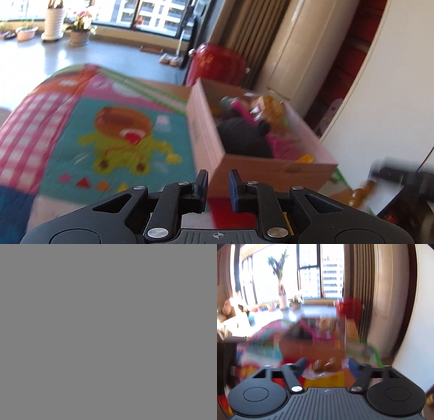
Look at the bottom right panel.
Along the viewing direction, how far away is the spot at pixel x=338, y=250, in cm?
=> 198.6 cm
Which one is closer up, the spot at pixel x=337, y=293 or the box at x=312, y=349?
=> the box at x=312, y=349
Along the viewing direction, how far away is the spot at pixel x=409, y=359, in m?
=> 0.521 m
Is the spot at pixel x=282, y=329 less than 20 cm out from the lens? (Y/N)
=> N
